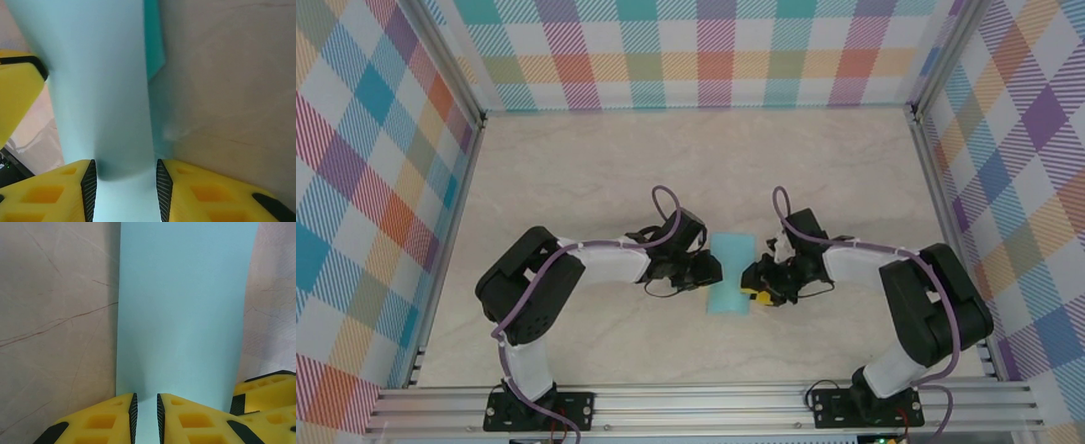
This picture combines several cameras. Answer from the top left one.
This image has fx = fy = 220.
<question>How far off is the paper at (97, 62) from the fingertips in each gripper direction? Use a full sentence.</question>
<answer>Your fingertips get to the paper at (97, 62) if you move the hand 0.012 meters left, 0.041 meters up and 0.017 meters forward.</answer>
